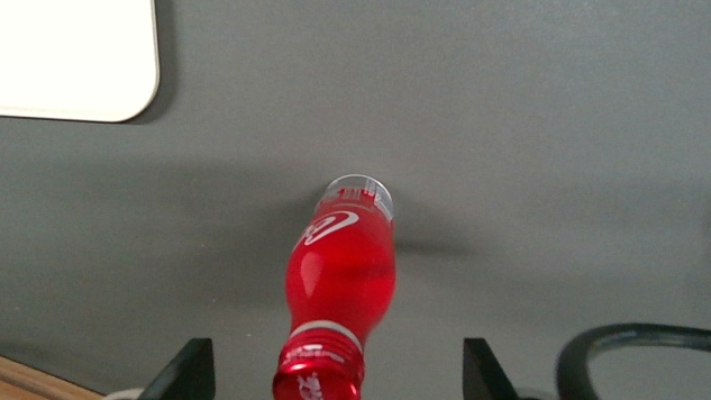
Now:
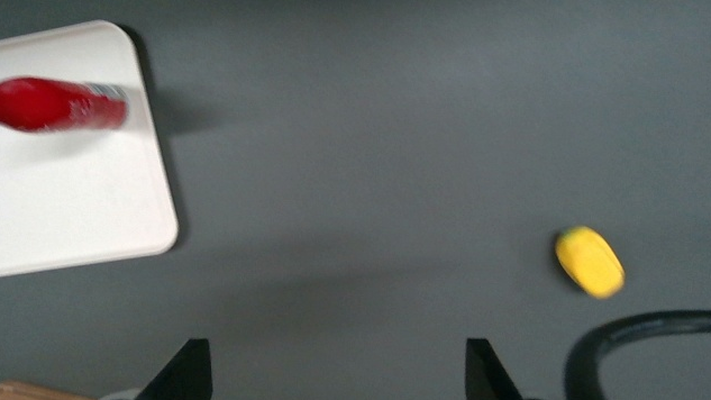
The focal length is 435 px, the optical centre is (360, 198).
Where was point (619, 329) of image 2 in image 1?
on the gripper
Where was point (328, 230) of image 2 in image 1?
[434, 144]
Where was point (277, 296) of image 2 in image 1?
hidden
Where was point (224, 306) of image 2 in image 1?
[223, 235]
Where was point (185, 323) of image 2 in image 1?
[151, 250]
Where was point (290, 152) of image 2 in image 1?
out of view
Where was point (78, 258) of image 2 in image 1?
out of view
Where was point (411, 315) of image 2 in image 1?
[526, 307]
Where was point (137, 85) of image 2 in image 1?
out of view
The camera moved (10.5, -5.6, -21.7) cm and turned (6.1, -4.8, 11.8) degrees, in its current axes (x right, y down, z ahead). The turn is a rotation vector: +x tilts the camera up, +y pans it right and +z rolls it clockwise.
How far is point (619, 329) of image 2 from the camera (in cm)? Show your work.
Match in image 1: it moves with the camera, so can't triangulate
Depth ≈ 18.0 cm
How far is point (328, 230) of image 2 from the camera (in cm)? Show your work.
Match in image 1: (434, 144)
Lens distortion: small
Corrected for the turn = (434, 144) rotated by (-6.1, 4.8, -11.8) degrees = (463, 172)
Shift in x = 463 - 328 = 135 px
Pixels from centre = 463 - 360 = 103 px
Depth = (focal length * move right - pixels from centre * move ahead) / shift = (435 * 10.5 - 103 * (-21.7)) / 135 = (4567.5 - (-2235.1)) / 135 = 6802.6 / 135 = 50.4 cm
